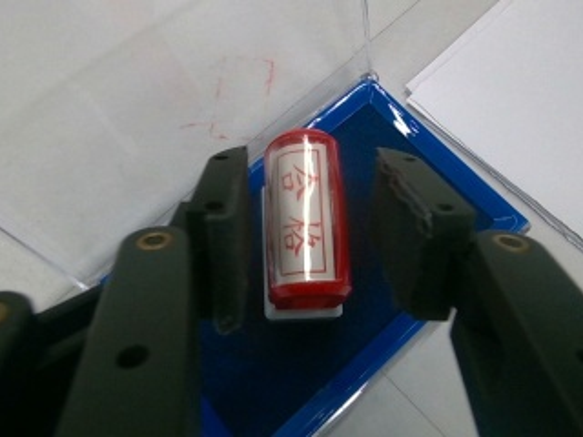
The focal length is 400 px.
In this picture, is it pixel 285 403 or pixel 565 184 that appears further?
pixel 565 184

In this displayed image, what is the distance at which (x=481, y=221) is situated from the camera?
0.145 metres

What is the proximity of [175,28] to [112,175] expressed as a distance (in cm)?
8.0

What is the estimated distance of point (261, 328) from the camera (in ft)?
0.434

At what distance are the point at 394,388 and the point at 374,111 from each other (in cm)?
10.5

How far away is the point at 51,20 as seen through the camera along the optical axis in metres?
0.189

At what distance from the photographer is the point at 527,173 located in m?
0.164

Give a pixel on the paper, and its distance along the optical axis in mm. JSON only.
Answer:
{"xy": [571, 117], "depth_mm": 173}

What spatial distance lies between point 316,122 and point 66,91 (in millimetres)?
116

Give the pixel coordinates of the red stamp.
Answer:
(306, 219)

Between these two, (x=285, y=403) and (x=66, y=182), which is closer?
(x=285, y=403)

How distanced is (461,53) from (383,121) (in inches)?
2.48

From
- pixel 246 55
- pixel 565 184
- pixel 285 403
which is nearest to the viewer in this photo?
pixel 285 403

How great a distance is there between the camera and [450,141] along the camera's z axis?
169 mm

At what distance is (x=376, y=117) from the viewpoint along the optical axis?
0.517ft

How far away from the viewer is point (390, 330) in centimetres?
13.2

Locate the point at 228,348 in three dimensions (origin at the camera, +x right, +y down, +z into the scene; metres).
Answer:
(-0.021, 0.043, 0.130)

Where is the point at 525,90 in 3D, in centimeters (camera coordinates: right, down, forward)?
(10.5, -5.7, 17.7)

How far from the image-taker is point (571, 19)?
0.190 meters
